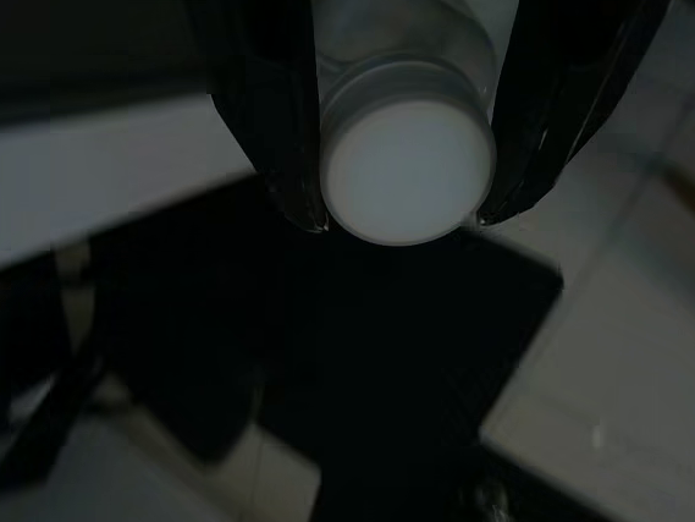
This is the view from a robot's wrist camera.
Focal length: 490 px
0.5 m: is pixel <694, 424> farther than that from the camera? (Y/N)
Y.
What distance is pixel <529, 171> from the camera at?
I'd estimate 8.6 cm.
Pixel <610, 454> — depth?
Maybe 97.3 cm.
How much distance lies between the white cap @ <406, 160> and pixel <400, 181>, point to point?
Around 0.4 cm, point to point.
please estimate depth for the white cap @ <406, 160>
8.3 cm or so.
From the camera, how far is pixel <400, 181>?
Pixel <400, 181> sits about 8.6 cm away.
